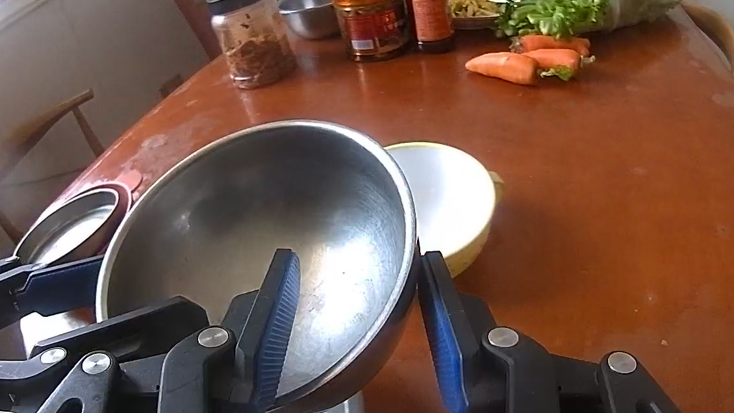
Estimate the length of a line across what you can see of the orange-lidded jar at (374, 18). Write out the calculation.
Physical size ≈ 9.0 cm
Opposite edges: (339, 23), (406, 14)
Size in pixels = sqrt((406 - 339)^2 + (23 - 14)^2) = 68 px
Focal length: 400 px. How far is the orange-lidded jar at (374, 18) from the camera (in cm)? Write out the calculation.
Depth = focal length * physical size / size in pixels = 400 * 9.0 / 68 = 52.9 cm
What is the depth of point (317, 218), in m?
0.16
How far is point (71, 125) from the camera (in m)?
0.96
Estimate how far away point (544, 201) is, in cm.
28.8
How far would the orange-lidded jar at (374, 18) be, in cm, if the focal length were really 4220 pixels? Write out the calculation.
Depth = focal length * physical size / size in pixels = 4220 * 9.0 / 68 = 558.5 cm
